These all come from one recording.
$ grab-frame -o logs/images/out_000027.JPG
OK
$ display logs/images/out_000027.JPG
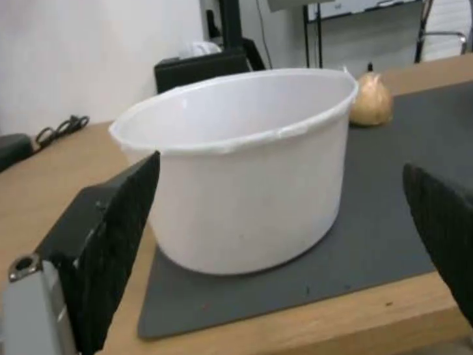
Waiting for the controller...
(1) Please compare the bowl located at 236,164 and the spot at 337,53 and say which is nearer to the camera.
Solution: the bowl located at 236,164
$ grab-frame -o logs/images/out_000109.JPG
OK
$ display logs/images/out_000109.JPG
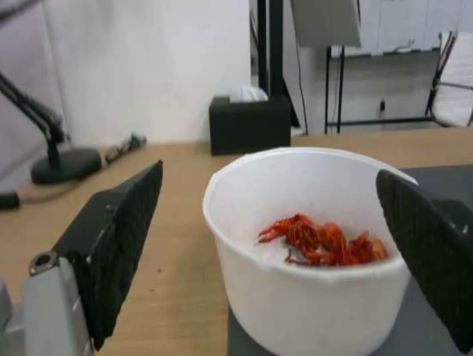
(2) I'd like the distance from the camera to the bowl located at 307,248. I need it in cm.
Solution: 34.5 cm
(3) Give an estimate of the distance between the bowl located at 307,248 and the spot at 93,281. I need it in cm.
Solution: 30.1 cm
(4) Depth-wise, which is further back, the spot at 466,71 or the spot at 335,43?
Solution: the spot at 466,71
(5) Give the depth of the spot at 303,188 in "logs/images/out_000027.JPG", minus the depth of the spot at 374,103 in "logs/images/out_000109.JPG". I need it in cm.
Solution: -282.8 cm
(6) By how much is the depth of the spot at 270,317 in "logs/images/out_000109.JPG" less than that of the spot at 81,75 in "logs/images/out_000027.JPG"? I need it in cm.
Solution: 56.0 cm
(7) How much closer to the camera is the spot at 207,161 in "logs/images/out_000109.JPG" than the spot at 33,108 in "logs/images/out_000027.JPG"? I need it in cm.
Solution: 13.2 cm
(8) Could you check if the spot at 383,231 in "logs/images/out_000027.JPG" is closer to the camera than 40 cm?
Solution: yes
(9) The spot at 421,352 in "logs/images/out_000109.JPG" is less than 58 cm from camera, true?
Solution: yes
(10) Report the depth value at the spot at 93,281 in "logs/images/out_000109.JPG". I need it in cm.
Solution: 7.7 cm
